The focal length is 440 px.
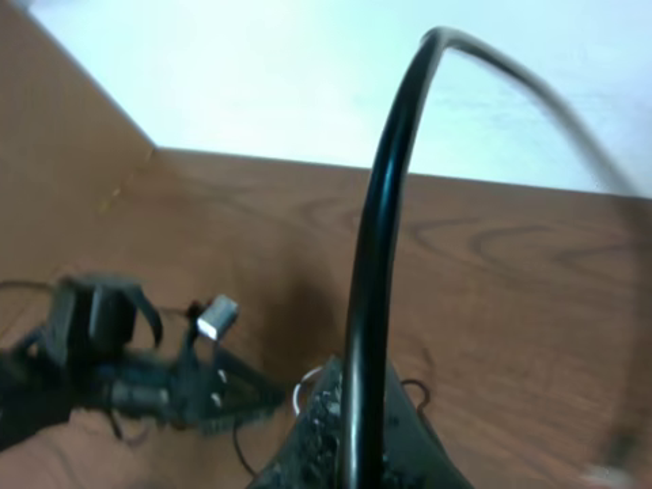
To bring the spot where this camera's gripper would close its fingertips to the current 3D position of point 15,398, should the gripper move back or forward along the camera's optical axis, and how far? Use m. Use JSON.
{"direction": "forward", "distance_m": 0.247}

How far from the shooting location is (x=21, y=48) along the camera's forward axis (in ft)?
2.772

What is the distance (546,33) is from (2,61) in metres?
0.917

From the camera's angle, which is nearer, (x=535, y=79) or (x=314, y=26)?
(x=535, y=79)

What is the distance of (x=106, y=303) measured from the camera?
15.49 inches

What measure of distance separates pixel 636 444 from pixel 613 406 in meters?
0.036

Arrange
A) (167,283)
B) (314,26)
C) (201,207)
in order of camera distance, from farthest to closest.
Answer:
(201,207), (167,283), (314,26)

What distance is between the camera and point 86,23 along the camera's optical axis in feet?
2.497

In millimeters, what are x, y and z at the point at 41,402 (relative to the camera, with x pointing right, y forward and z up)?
(-224, 356, -125)

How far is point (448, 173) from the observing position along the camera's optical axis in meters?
0.645

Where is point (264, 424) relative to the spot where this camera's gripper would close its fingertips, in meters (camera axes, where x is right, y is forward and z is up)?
(-0.081, 0.463, -0.192)

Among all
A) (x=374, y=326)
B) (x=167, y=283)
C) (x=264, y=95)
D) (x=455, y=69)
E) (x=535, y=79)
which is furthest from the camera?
(x=167, y=283)

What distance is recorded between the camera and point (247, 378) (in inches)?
15.89

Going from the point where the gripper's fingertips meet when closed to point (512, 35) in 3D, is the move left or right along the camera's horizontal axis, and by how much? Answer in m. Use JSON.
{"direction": "right", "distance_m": 0.182}

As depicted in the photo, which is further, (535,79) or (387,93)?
(387,93)

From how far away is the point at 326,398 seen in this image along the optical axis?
0.253ft

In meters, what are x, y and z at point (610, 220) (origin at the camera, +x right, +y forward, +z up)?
(0.347, 0.519, 0.029)

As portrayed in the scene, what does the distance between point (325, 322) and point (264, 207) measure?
27.7 centimetres

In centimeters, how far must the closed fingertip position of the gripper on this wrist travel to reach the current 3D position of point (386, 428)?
2.4

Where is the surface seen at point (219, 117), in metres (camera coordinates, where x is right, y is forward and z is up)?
(-0.194, 0.813, 0.232)

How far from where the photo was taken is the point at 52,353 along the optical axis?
0.380m

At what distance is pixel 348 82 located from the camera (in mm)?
587

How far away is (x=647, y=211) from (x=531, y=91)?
0.683ft

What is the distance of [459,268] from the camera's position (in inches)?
22.30

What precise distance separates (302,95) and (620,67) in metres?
0.406

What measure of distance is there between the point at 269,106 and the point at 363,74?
0.672 ft

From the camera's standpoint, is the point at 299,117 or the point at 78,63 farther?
the point at 78,63
